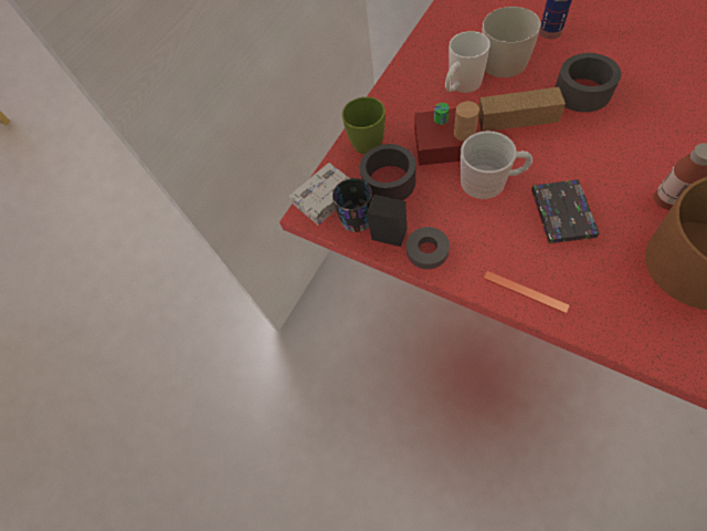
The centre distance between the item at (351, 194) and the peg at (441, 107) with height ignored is 9.4 inches.
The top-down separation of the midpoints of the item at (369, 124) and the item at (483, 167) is 9.1 inches.
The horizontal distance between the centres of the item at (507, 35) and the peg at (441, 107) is 9.2 inches.
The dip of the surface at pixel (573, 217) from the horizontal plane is 0°.
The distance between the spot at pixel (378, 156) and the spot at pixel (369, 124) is 3.7 inches.
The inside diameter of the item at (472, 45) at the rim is 2.8 inches.
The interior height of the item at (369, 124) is 2.9 inches.
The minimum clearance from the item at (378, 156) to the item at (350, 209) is 0.5 inches.
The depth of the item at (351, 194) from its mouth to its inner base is 2.5 inches.
